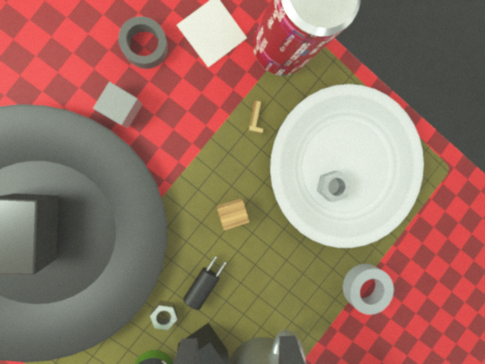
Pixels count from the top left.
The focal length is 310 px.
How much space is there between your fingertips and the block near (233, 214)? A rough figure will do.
Around 9 inches.

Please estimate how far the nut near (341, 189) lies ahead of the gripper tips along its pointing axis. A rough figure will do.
Around 10 inches.

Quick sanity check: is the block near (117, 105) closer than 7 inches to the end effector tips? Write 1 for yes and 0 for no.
0

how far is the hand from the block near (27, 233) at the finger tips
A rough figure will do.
Around 10 inches.

